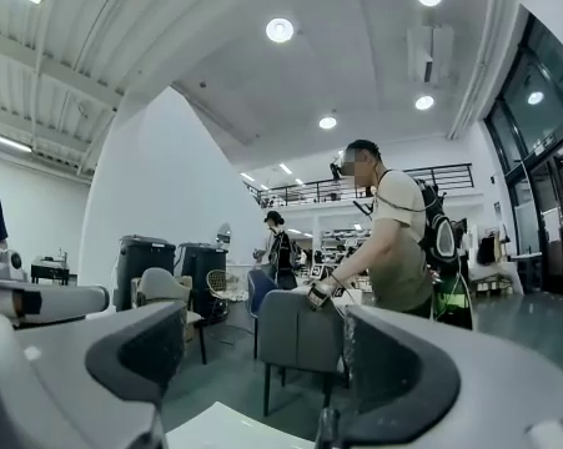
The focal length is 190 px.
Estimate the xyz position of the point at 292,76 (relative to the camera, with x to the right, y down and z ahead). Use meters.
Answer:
(0.387, -4.158, 4.441)

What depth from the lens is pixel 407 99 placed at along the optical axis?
4.699 m

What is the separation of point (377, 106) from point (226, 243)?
635.7 cm

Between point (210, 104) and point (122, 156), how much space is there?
5.401 m

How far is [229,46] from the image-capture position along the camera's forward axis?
341.2 cm

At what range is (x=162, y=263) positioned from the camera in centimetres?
175.3

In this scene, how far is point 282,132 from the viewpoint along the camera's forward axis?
6.931 metres

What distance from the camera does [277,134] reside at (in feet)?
23.021

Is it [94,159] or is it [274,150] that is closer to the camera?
[94,159]

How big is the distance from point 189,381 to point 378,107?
774.4cm

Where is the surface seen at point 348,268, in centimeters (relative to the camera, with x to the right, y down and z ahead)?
(24.2, 16.0, 65.5)

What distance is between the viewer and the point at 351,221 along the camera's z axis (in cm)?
631.7

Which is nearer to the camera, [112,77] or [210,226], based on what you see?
[112,77]

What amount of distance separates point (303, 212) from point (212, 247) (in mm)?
4694

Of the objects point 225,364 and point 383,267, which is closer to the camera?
point 383,267

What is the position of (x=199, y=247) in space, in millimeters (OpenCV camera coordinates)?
(-1057, 307, 2280)

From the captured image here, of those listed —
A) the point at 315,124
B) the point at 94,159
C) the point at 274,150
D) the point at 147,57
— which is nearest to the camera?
the point at 147,57

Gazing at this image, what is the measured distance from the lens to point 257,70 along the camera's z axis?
4.199m

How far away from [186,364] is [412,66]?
6508 millimetres

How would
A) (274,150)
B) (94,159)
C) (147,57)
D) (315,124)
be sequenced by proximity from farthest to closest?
(274,150)
(315,124)
(94,159)
(147,57)

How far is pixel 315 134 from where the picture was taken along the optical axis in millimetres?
6698

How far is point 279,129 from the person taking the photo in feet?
22.016

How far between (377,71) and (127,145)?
605.0cm
